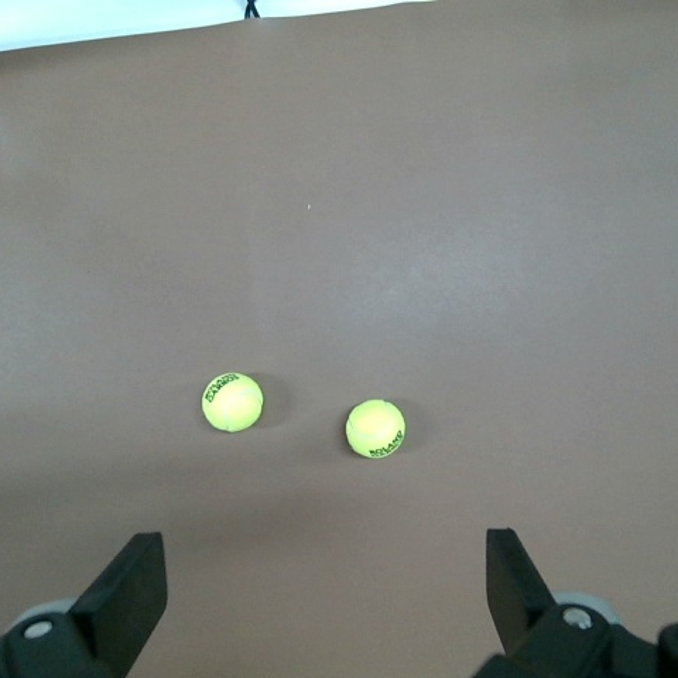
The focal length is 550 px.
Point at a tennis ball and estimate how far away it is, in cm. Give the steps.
Location: (232, 401)
Edge pixels: (202, 402), (262, 402)
Apparent span = 262 - 202 = 60 px
Physical span ≈ 6.6 cm
Depth = focal length · physical span / apparent span = 550 · 6.6 / 60 = 60.5 cm
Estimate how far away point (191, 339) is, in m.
0.668
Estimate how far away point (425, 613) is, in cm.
67.0
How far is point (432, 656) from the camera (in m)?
0.669
